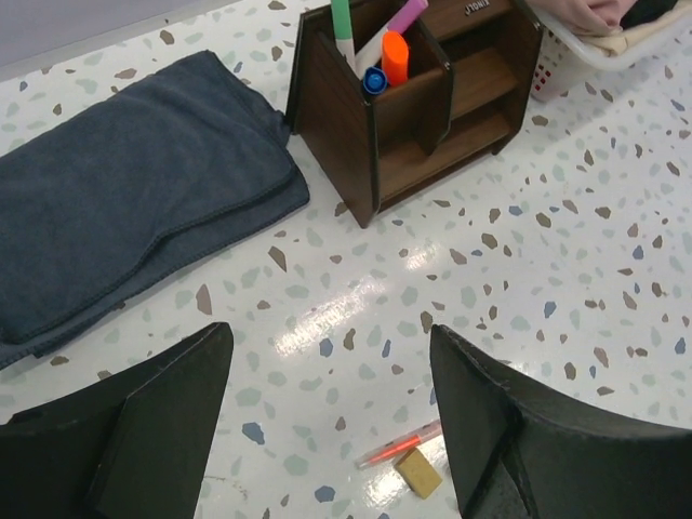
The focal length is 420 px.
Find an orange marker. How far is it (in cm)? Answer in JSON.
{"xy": [395, 49], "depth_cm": 29.2}
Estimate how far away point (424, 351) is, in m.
0.380
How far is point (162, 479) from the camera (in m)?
0.092
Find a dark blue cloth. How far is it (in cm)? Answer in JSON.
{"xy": [174, 168], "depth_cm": 38.0}
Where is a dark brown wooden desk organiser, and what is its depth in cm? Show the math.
Location: (491, 64)
Edges: (287, 114), (523, 114)
Span in the image = 523 - 287 = 236 px
Physical span ≈ 22.9 cm
Distance from the camera = focal length · physical span / span in the image = 420 · 22.9 / 236 = 40.8 cm
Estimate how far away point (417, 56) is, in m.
0.331
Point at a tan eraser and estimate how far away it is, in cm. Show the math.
Location: (422, 476)
Edges: (403, 455), (433, 491)
Span in the image = √((433 - 403)² + (491 - 455)²) = 47 px
Physical span ≈ 3.6 cm
Distance from the camera = focal length · physical span / span in the image = 420 · 3.6 / 47 = 32.2 cm
